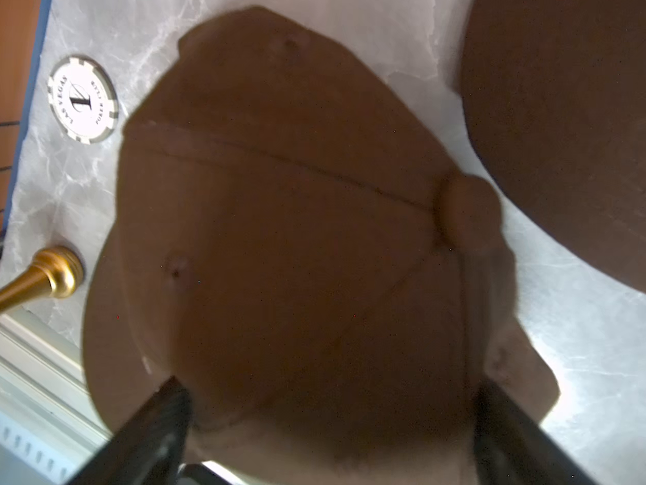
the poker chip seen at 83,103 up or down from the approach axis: up
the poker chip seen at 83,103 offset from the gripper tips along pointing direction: 11.4 cm
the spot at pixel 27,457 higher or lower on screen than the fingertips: lower
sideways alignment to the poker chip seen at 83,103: left: 12.6 cm
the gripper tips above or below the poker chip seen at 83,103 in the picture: below
